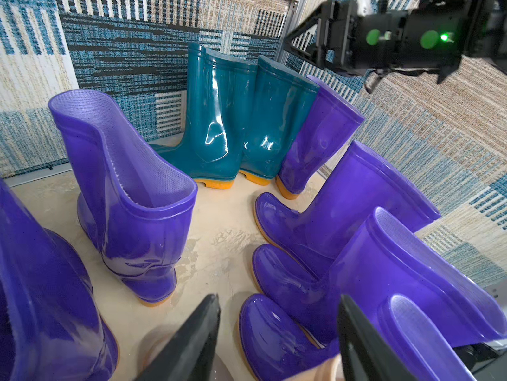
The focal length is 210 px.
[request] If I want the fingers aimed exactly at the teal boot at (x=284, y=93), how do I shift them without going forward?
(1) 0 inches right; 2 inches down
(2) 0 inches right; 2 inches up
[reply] 2
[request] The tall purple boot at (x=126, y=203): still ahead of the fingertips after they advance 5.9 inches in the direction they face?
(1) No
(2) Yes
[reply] 1
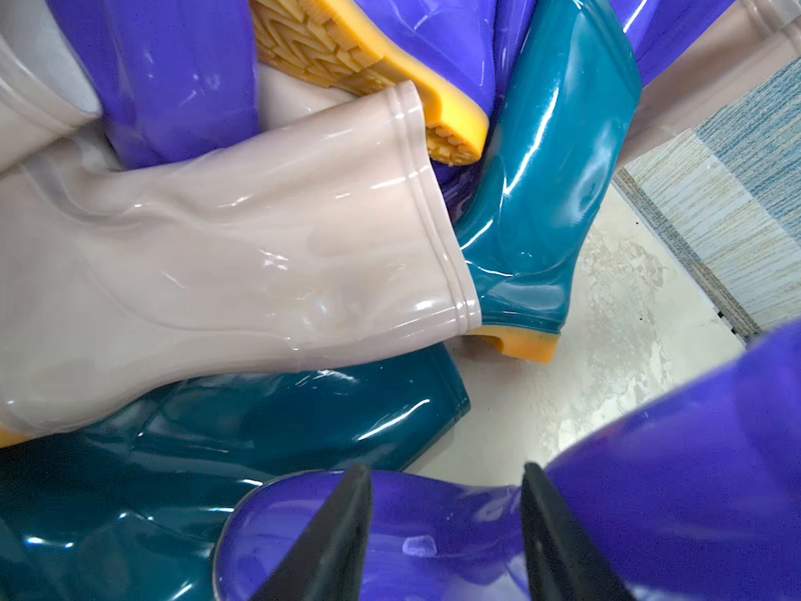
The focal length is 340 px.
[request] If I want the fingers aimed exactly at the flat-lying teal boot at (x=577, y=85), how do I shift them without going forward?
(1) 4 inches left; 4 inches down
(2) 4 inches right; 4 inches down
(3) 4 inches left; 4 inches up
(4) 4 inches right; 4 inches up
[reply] 4
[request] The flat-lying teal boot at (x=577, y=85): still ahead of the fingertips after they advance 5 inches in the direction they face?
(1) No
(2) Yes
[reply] 2
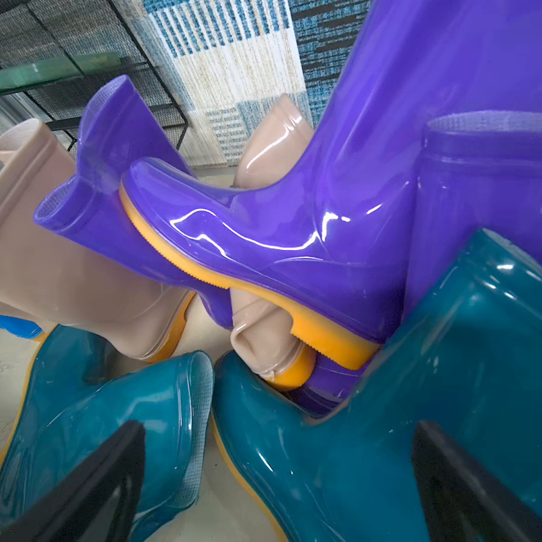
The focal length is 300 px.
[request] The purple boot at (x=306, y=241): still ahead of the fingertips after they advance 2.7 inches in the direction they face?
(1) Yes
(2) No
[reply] 1
